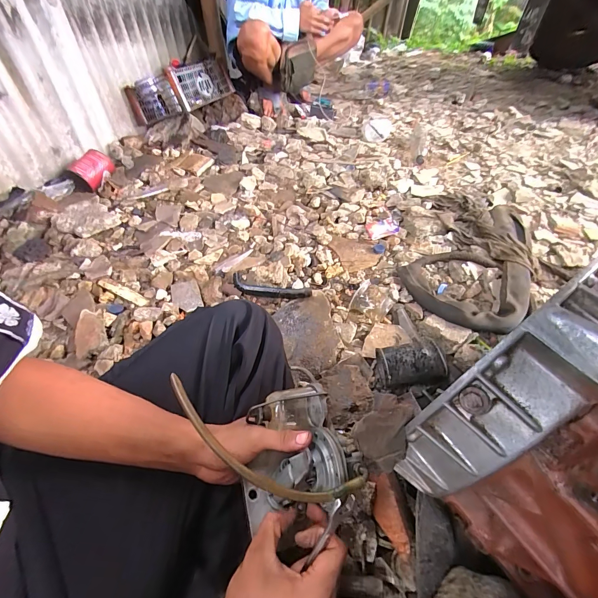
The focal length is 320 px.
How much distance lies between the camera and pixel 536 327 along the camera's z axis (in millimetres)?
242

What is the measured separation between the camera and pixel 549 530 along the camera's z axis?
27.3 centimetres

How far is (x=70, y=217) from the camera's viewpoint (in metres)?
0.931

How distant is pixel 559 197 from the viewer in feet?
3.478

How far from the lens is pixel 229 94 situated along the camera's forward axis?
1.419 meters

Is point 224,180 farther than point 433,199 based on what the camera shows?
Yes

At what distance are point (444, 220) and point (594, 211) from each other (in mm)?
506

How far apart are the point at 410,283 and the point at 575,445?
1.829 feet

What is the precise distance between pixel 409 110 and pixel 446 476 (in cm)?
184.9

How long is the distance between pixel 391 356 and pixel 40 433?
0.531 m

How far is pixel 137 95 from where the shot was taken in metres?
1.249

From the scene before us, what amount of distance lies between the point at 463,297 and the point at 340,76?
1990 mm

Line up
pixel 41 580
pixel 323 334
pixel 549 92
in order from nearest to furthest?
pixel 41 580, pixel 323 334, pixel 549 92

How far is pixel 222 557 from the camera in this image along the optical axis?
0.379 m

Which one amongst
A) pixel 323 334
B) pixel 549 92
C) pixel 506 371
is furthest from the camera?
pixel 549 92

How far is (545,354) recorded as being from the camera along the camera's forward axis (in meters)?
0.242

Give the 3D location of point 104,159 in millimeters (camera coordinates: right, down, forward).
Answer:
(-660, -475, 1077)

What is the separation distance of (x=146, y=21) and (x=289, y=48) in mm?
560

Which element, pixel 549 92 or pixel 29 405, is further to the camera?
pixel 549 92

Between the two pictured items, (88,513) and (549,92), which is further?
(549,92)

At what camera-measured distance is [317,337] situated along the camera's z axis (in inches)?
27.88

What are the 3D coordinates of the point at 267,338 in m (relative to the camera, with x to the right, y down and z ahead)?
(-0.045, 0.056, 0.457)

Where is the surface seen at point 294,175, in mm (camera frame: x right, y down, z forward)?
(-15, -461, 1167)
